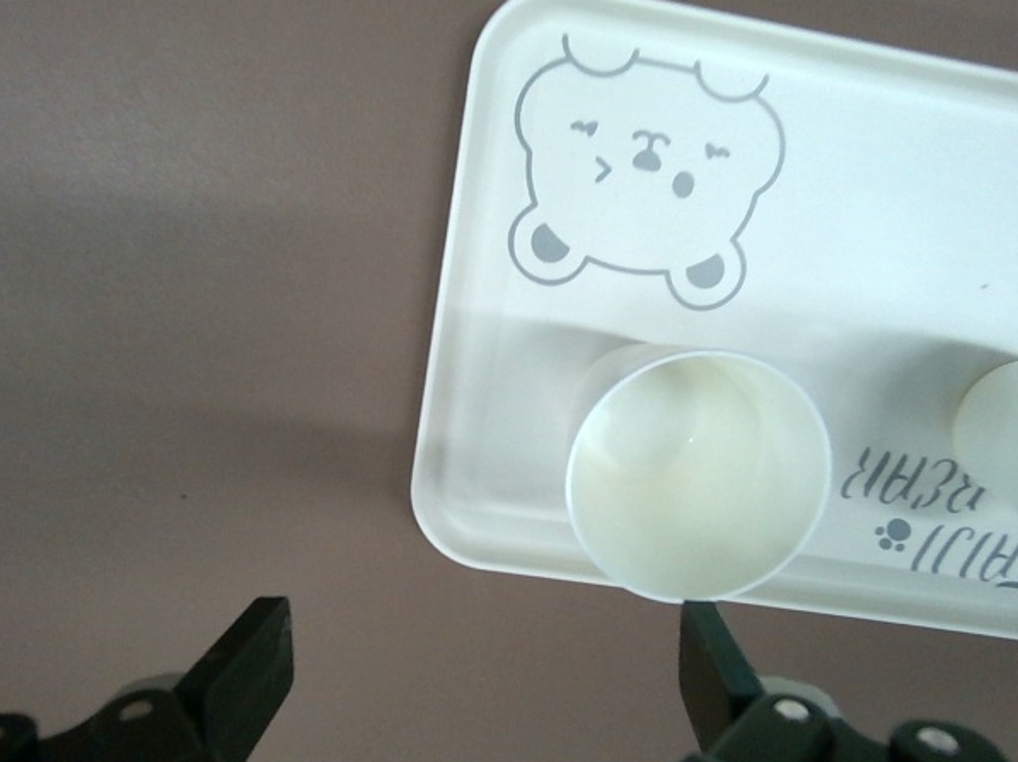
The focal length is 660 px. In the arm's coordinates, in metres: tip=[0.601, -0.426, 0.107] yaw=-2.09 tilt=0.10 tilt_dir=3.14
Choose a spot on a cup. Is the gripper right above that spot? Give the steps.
Cup: at (701, 456)
Where the gripper would land: (489, 496)
Error right in the image ≈ 0.087 m
Error up in the image ≈ 0.014 m
Image right, in the arm's axes = (cos(yaw), sin(yaw)) = (cos(-2.09), sin(-2.09)) = (-0.496, -0.868)
Image up, in the arm's axes = (-sin(yaw), cos(yaw)) = (0.868, -0.496)
Move = error right × image right + error up × image up = 0.087 × (-0.496, -0.868) + 0.014 × (0.868, -0.496) = (-0.031, -0.082) m
Goal = tip + move = (0.601, -0.426) + (-0.031, -0.082) = (0.570, -0.508) m
Length of the move = √((-0.031)² + (-0.082)²) = 0.088 m
Lined up (within 0.02 m)? 0.088 ≥ 0.02, so no
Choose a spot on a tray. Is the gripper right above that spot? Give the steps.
Tray: at (834, 208)
Where the gripper would land: (489, 496)
Error right in the image ≈ 0.135 m
Error up in the image ≈ 0.110 m
Image right, in the arm's axes = (cos(yaw), sin(yaw)) = (cos(-2.09), sin(-2.09)) = (-0.496, -0.868)
Image up, in the arm's axes = (-sin(yaw), cos(yaw)) = (0.868, -0.496)
Move = error right × image right + error up × image up = 0.135 × (-0.496, -0.868) + 0.110 × (0.868, -0.496) = (0.029, -0.172) m
Goal = tip + move = (0.601, -0.426) + (0.029, -0.172) = (0.630, -0.598) m
Length of the move = √(0.029² + (-0.172)²) = 0.174 m
Lined up (within 0.02 m)? 0.174 ≥ 0.02, so no
